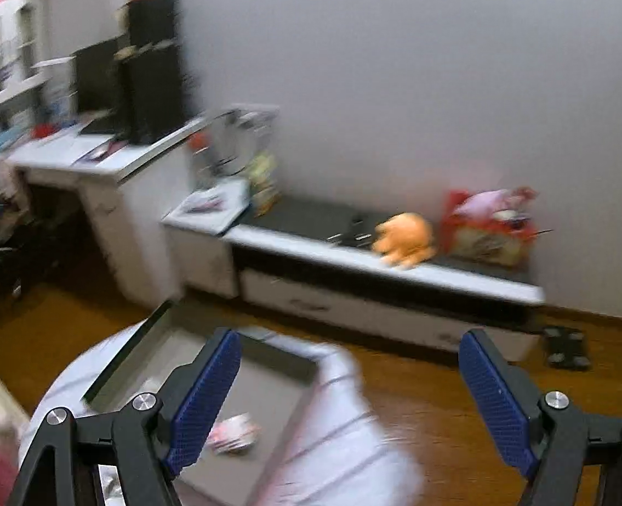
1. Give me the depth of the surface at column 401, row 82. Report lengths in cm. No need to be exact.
107
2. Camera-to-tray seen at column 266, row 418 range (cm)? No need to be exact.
42
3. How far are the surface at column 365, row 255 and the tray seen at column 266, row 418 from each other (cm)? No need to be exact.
82
